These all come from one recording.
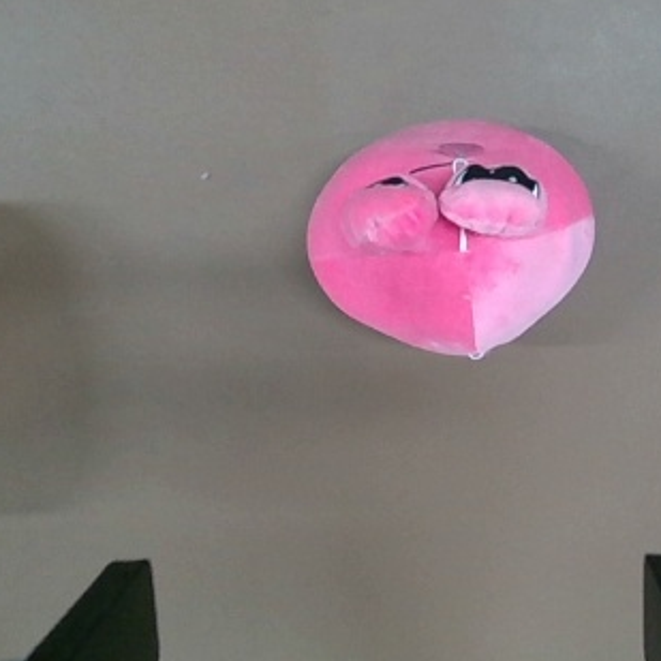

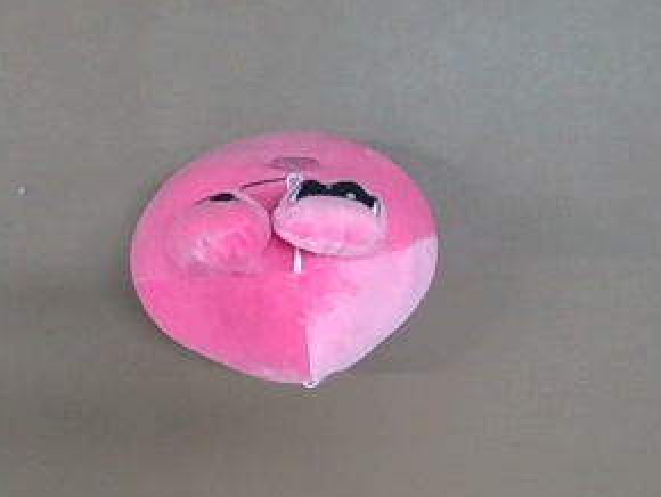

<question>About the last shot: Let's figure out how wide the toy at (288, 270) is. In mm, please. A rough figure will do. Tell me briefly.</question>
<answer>Maybe 170 mm.</answer>
